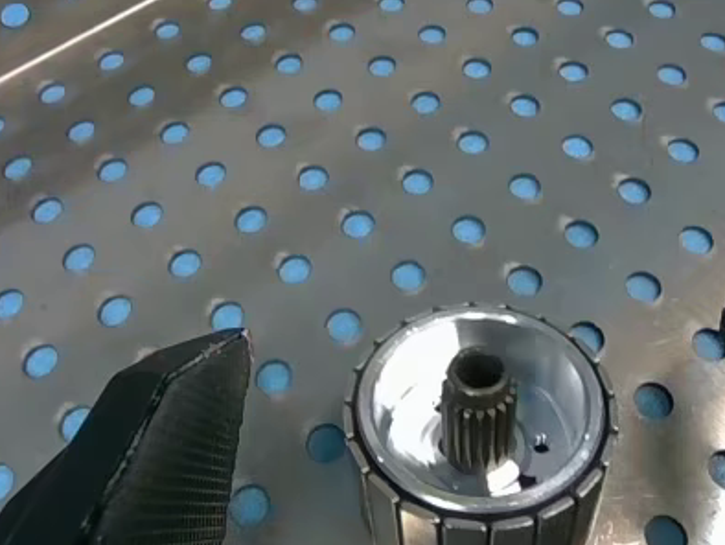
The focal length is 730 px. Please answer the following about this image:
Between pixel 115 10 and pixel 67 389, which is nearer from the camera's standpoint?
pixel 67 389

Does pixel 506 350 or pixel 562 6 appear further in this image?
pixel 562 6

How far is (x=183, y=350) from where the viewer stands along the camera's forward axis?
3.68 inches

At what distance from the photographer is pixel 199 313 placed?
0.453 feet

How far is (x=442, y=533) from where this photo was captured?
89 millimetres

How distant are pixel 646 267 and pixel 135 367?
3.74 inches

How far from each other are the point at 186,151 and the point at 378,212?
44 mm

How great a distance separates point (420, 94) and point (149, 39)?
67mm

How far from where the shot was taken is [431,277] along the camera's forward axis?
138 mm

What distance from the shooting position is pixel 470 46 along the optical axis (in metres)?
0.167

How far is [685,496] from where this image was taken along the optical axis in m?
0.114

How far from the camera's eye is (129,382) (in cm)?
8.3

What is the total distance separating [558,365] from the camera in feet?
0.324

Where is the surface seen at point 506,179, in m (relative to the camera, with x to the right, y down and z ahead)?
(0.030, -0.019, 0.148)

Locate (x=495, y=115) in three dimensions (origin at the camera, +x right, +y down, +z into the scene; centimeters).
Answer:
(2.9, -3.5, 15.6)

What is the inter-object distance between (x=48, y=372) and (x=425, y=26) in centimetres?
11.2

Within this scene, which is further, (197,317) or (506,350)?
(197,317)
